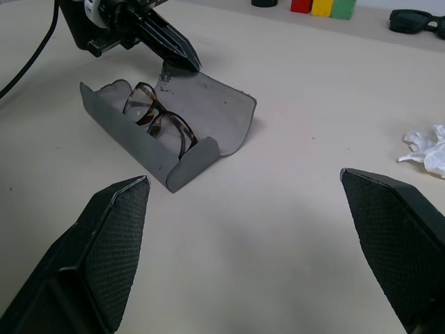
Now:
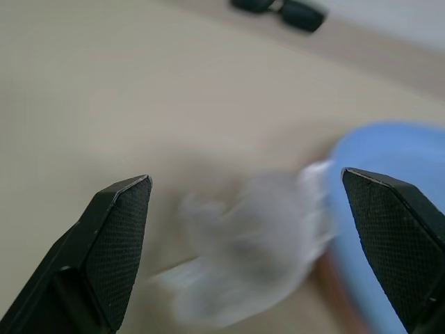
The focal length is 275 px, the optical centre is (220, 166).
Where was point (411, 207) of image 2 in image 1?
on the gripper
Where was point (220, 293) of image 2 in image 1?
[423, 171]
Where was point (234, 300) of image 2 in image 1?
[432, 174]
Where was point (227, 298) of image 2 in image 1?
[428, 173]
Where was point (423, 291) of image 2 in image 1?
on the gripper
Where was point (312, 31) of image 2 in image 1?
out of view
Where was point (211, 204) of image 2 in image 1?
[408, 139]
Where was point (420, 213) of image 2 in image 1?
on the gripper
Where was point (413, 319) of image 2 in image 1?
on the gripper
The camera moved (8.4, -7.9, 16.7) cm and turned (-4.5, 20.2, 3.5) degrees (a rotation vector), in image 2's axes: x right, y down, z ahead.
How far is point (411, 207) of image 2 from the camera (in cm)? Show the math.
In image 1: it moves with the camera, so can't triangulate
Depth ≈ 6.7 cm
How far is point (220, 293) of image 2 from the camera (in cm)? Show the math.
In image 1: (423, 171)
Lens distortion: small
Corrected for the turn = (423, 171) rotated by (4.5, -20.2, -3.5) degrees = (300, 142)
Parallax in y = 142 - 293 = -151 px
Pixels from centre = 142 - 166 = -24 px
Depth = (focal length · move down - pixels from centre · move ahead) / parallax = (275 · (-7.9) - (-24) · 16.7) / (-151) = (-2172.5 - (-400.8)) / (-151) = -1771.7 / (-151) = 11.7 cm
